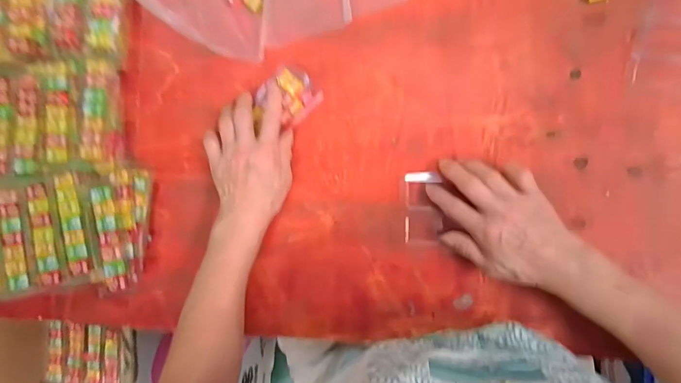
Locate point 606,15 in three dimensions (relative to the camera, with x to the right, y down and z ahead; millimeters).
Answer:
(279, -184, 411)

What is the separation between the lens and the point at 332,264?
441 millimetres

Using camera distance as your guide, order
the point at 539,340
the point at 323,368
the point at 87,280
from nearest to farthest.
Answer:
1. the point at 539,340
2. the point at 87,280
3. the point at 323,368

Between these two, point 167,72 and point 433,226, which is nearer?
point 433,226

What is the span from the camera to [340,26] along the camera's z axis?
454 mm

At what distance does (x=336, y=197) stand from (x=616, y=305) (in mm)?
285

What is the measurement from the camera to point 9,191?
18.58 inches

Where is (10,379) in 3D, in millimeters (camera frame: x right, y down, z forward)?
(-635, 361, 752)

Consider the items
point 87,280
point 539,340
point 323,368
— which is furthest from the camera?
point 323,368

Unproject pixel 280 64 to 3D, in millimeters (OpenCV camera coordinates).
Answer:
(-69, -146, 452)

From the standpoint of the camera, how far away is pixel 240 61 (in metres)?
0.470

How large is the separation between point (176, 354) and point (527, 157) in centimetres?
41.1

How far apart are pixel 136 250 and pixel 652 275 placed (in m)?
0.555

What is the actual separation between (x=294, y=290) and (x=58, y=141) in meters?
0.329

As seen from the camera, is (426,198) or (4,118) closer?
(426,198)

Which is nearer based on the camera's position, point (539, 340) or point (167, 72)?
point (539, 340)

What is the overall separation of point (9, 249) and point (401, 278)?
46.3cm

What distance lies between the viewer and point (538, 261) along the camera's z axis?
366 mm

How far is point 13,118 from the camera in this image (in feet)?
1.576

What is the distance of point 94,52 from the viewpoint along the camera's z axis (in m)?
0.471

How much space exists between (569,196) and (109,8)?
1.856 feet

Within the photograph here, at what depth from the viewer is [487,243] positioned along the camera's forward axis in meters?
0.376

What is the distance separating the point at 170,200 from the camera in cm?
47.3
